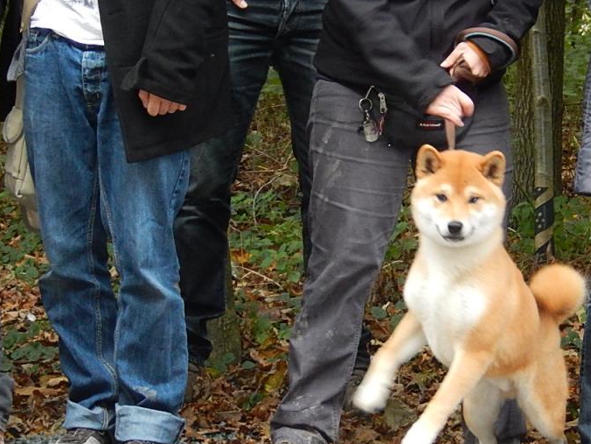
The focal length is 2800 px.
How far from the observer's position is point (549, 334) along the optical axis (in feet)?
32.8

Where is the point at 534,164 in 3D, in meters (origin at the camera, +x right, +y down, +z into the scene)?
(1.35, -0.33, 15.80)

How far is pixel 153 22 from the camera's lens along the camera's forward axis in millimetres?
9456

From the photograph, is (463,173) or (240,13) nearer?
(463,173)

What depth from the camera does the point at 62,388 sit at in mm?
13242

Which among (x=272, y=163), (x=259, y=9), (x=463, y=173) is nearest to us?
(x=463, y=173)

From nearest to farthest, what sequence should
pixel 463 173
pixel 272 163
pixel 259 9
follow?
pixel 463 173
pixel 259 9
pixel 272 163

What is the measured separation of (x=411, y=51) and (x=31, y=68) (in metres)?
1.37

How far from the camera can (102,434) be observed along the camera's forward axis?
10.3 meters

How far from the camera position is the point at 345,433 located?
1190cm

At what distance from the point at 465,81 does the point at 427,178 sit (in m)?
0.63

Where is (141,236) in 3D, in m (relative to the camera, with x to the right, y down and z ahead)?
(-0.54, 0.05, 9.79)

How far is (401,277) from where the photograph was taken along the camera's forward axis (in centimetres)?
1657

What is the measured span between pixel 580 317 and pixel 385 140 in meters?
5.55

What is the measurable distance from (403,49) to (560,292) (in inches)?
47.7

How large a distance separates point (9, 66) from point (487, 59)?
180 cm

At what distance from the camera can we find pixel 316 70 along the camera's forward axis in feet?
34.9

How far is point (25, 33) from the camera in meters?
9.90

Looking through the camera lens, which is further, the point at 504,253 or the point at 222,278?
the point at 222,278

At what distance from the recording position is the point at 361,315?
10181mm

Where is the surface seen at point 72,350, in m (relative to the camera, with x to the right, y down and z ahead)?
(-0.83, 0.48, 10.36)

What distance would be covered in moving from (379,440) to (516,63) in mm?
5343

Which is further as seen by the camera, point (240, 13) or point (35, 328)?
point (35, 328)
